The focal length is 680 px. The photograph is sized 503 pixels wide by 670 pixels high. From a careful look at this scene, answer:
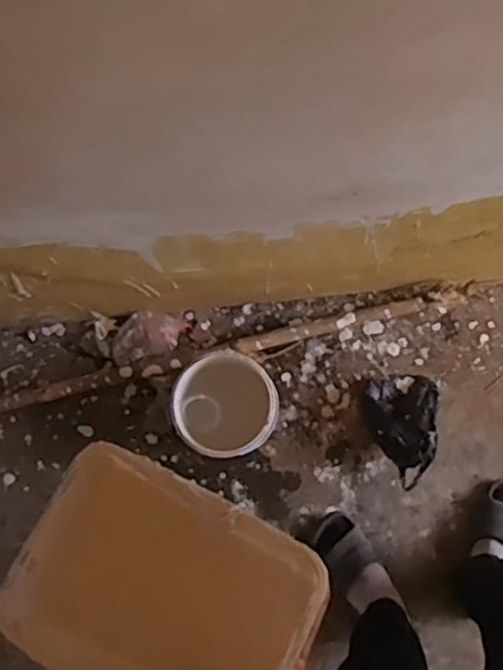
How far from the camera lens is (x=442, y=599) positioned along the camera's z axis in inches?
49.29

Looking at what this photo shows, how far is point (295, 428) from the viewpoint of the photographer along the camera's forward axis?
133.3cm

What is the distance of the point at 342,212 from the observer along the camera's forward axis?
91.0 centimetres

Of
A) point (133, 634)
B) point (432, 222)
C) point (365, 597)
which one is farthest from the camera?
point (365, 597)

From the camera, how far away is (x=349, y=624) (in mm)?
1225

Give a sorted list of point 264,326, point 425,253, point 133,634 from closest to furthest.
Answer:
1. point 133,634
2. point 425,253
3. point 264,326

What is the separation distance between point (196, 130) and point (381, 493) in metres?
0.88

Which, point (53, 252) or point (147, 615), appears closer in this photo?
point (147, 615)

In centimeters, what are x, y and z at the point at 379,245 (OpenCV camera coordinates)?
(19.9, -13.9, 105.6)

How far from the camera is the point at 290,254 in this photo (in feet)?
3.55

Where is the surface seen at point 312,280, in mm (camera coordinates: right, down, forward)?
(114, -102, 1278)

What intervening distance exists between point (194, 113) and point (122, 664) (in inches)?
17.63

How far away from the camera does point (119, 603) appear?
40.8cm

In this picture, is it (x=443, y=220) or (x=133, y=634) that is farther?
(x=443, y=220)

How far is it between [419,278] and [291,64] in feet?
2.68

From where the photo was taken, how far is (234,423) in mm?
1214

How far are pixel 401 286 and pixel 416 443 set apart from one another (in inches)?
11.80

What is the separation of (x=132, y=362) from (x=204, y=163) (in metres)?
0.70

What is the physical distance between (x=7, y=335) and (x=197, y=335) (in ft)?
1.26

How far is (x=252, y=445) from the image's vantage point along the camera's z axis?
120.0 cm

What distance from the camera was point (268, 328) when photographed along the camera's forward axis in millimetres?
1366

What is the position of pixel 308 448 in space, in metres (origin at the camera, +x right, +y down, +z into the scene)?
(0.111, 0.221, 1.328)

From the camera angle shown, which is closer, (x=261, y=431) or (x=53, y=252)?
(x=53, y=252)
